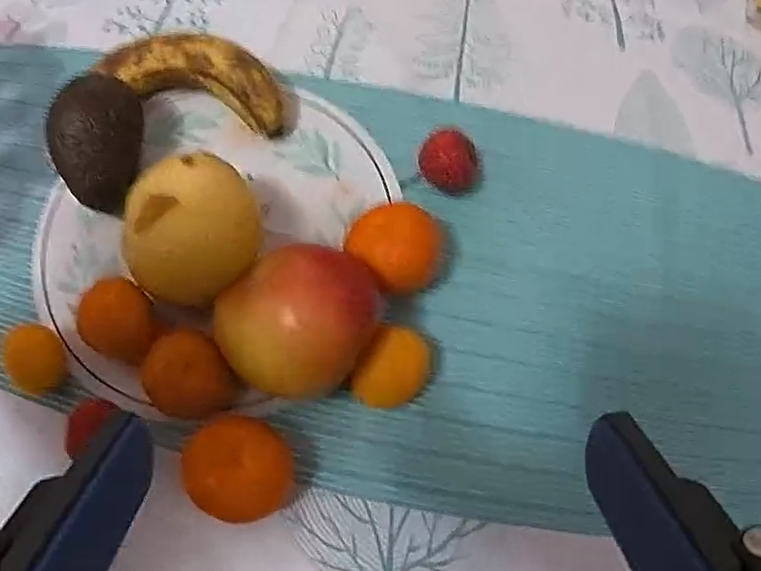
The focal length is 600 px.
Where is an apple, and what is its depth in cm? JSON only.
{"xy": [293, 316], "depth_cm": 22.2}
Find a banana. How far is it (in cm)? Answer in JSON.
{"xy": [211, 73], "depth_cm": 32.5}
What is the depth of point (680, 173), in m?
0.334
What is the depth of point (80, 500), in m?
0.084
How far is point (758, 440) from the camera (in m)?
0.258
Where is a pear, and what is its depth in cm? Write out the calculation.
Pixel: (193, 228)
Edges: (135, 281), (240, 175)
Size in pixels = √((240 - 135)² + (281 - 175)²) = 149 px
Physical size ≈ 6.7 cm
Depth = focal length · physical size / size in pixels = 600 · 6.7 / 149 = 27.0 cm
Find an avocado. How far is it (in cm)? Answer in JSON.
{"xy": [95, 141], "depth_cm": 27.9}
